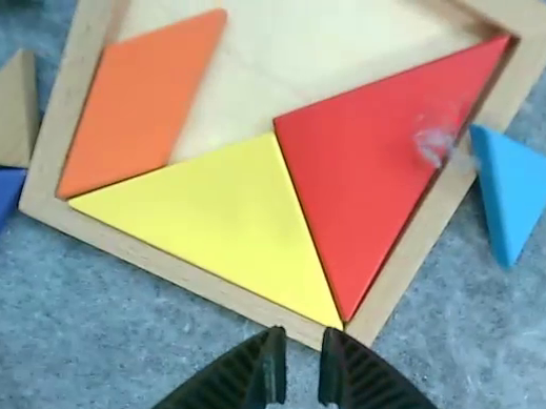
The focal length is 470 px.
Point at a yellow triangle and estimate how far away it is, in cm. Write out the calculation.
Location: (222, 209)
Endpoints: (203, 268), (266, 133)
Apparent size = √((266 − 203)² + (268 − 133)²) = 149 px
True size ≈ 4.6 cm
Distance = focal length × true size ÷ apparent size = 470 × 4.6 ÷ 149 = 14.5 cm
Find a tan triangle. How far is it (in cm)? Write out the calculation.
Location: (4, 107)
Endpoints: (3, 66), (3, 165)
Apparent size = 165 − 66 = 99 px
True size ≈ 2.8 cm
Distance = focal length × true size ÷ apparent size = 470 × 2.8 ÷ 99 = 13.3 cm
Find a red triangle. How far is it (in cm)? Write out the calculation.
Location: (362, 149)
Endpoints: (305, 108), (429, 180)
Apparent size = √((429 − 305)² + (180 − 108)²) = 143 px
True size ≈ 4.1 cm
Distance = focal length × true size ÷ apparent size = 470 × 4.1 ÷ 143 = 13.5 cm
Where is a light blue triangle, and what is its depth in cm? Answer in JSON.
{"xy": [519, 178], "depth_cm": 13.5}
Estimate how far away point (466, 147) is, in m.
0.136
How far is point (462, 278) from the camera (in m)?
0.157
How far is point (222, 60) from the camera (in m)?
0.136
